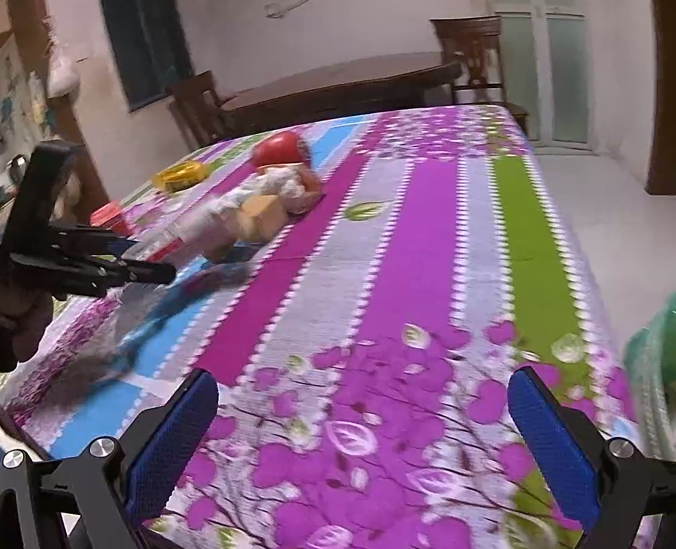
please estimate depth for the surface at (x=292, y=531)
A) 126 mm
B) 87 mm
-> A) 126 mm
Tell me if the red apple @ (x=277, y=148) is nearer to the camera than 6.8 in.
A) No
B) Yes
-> A) No
